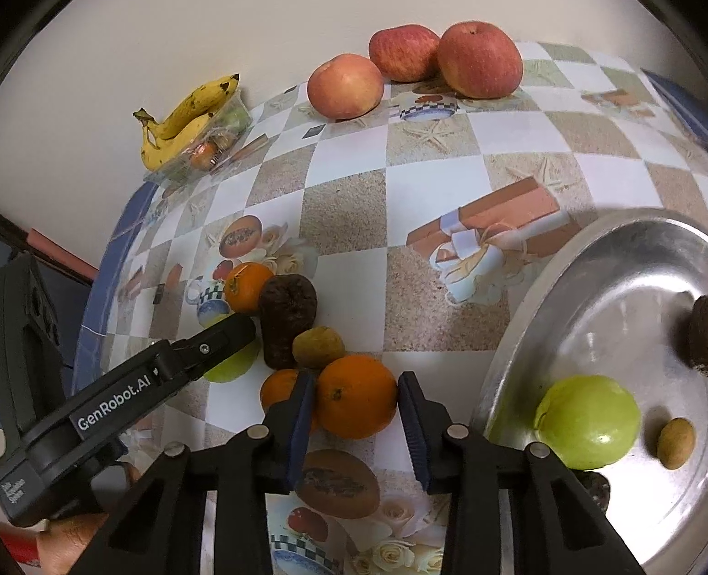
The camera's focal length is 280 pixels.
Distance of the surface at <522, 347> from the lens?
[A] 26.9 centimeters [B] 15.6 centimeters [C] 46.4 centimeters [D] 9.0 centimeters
[D]
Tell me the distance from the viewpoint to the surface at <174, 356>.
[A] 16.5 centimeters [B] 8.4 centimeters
[B]
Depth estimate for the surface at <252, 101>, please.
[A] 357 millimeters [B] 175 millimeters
[A]
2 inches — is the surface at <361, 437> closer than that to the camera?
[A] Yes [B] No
[B]
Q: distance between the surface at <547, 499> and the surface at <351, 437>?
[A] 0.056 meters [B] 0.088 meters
[B]
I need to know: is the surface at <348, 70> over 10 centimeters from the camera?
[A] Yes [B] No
[A]
